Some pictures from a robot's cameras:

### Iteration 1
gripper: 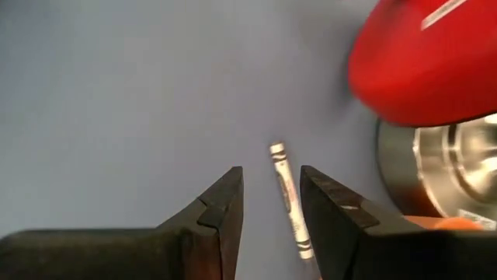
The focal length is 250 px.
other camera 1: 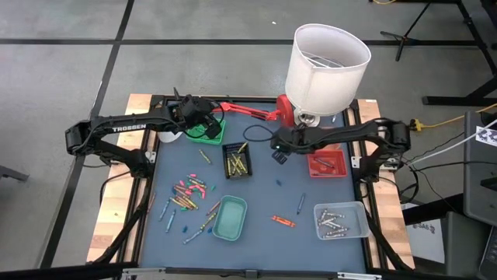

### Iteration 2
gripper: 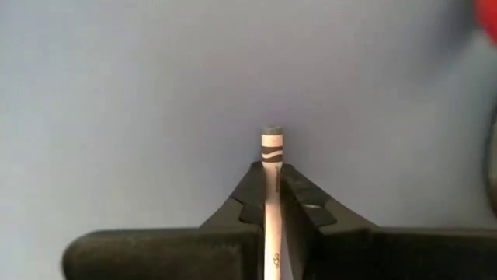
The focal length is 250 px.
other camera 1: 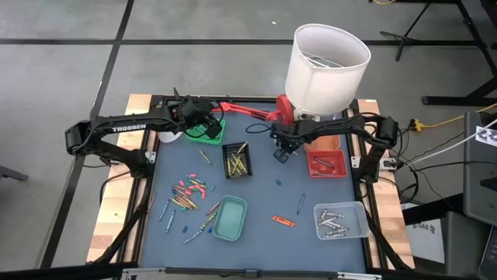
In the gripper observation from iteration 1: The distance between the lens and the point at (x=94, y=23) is 6.1 inches.
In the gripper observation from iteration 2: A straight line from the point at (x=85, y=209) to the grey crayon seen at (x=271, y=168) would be 3.2 inches long.
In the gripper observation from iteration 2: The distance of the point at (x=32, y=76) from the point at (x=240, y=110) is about 3.2 inches.
